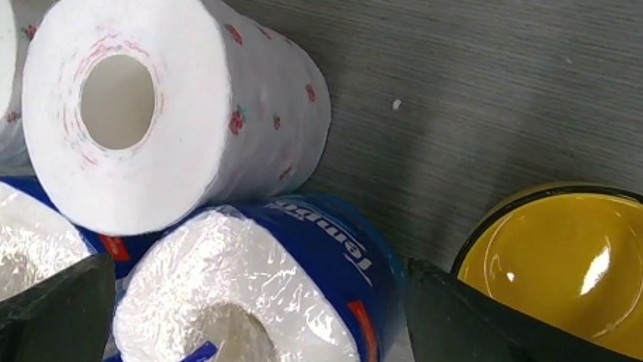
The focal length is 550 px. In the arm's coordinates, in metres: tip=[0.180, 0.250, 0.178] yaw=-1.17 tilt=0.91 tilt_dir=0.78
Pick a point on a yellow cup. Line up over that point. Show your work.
Yellow cup: pixel (602, 264)
Spot straight below the gripper: (349, 242)
Offset right in the picture: about 0.099 m
Offset up in the picture: about -0.012 m
Picture right, in the arm's axes = (cos(yaw), sin(yaw)) = (cos(-1.17), sin(-1.17)) = (0.390, -0.921)
Picture up, in the arm's axes = (-sin(yaw), cos(yaw)) = (0.921, 0.390)
Move = offset right * picture right + offset up * picture up = 0.099 * (0.390, -0.921) + (-0.012) * (0.921, 0.390) = (0.028, -0.096) m
Target = tip + move = (0.180, 0.250) + (0.028, -0.096) = (0.208, 0.154) m
Distance to move = sqrt(0.028^2 + (-0.096)^2) = 0.100 m
Already lined up (within 0.02 m)? 0.100 >= 0.02, so no
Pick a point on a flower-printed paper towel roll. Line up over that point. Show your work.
Flower-printed paper towel roll: pixel (168, 106)
Spot straight below the gripper: (349, 242)
Offset right in the picture: about -0.059 m
Offset up in the picture: about 0.054 m
Picture right, in the arm's axes = (cos(yaw), sin(yaw)) = (cos(-1.17), sin(-1.17)) = (0.390, -0.921)
Picture up, in the arm's axes = (-sin(yaw), cos(yaw)) = (0.921, 0.390)
Move = offset right * picture right + offset up * picture up = -0.059 * (0.390, -0.921) + 0.054 * (0.921, 0.390) = (0.027, 0.075) m
Target = tip + move = (0.180, 0.250) + (0.027, 0.075) = (0.207, 0.325) m
Distance to move = sqrt(0.027^2 + 0.075^2) = 0.080 m
Already lined up (within 0.02 m)? 0.080 >= 0.02, so no
